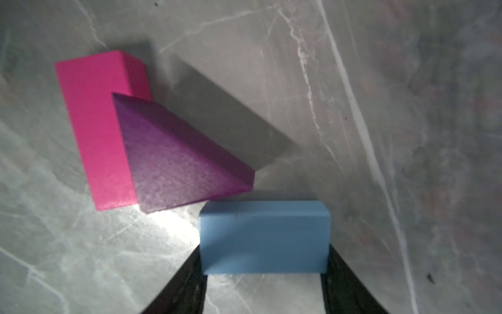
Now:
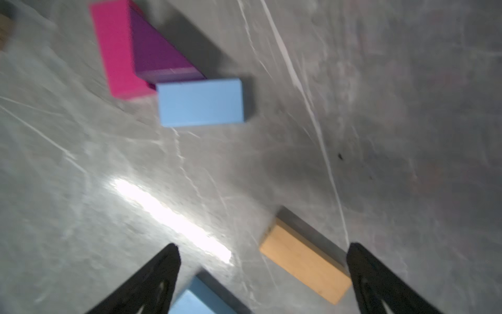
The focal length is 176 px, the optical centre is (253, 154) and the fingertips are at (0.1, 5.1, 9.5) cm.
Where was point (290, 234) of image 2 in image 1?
out of view
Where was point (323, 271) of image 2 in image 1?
out of view
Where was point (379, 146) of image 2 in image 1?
[485, 265]
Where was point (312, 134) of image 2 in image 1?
[394, 249]
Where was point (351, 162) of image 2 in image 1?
[444, 284]
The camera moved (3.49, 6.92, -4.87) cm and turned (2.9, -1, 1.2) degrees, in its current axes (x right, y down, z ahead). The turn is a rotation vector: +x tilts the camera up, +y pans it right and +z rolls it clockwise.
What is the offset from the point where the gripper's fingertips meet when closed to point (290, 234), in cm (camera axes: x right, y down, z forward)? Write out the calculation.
Match in image 1: out of view, so can't triangulate
Depth by eye ~ 13.7 cm
Right of the camera ~ 2.8 cm
Down from the camera ~ 5.8 cm
Offset = (right, down, depth) - fingertips = (2.8, 5.8, 13.7) - (0.1, 5.1, 9.5) = (2.7, 0.7, 4.2) cm
Between the fingers? no
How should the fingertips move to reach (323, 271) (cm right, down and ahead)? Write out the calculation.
Match in image 1: out of view, so can't triangulate
Depth by eye ~ 13.9 cm
Right of the camera ~ 5.5 cm
Down from the camera ~ 8.6 cm
Offset = (right, down, depth) - fingertips = (5.5, 8.6, 13.9) - (0.1, 5.1, 9.5) = (5.4, 3.5, 4.4) cm
Between the fingers? no
